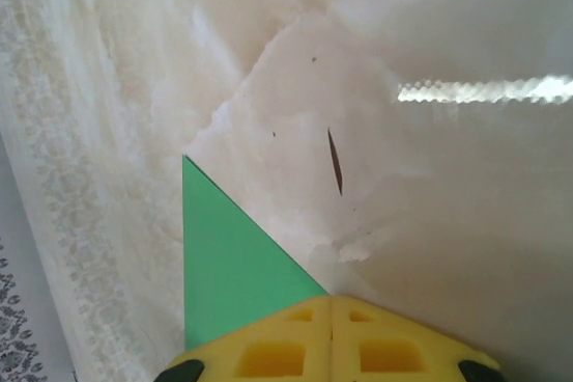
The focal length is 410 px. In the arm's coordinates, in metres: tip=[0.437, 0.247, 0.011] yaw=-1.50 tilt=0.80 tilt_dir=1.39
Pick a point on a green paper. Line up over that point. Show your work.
Green paper: pixel (240, 278)
Going straight down, the gripper lands at: (341, 310)
Offset right in the picture ≈ -0.043 m
Offset up in the picture ≈ -0.010 m, after correcting for the viewing angle (in raw pixels, the point is above the landing spot)
Picture right, in the arm's axes = (cos(yaw), sin(yaw)) = (cos(-1.50), sin(-1.50)) = (0.071, -0.997)
Picture up, in the arm's axes = (-sin(yaw), cos(yaw)) = (0.997, 0.071)
Move = offset right * picture right + offset up * picture up = -0.043 * (0.071, -0.997) + (-0.010) * (0.997, 0.071) = (-0.013, 0.042) m
Goal = tip + move = (0.437, 0.247) + (-0.013, 0.042) = (0.424, 0.289) m
Length of the move = sqrt((-0.013)^2 + 0.042^2) = 0.044 m
Lined up already (within 0.02 m)? 0.044 >= 0.02, so no
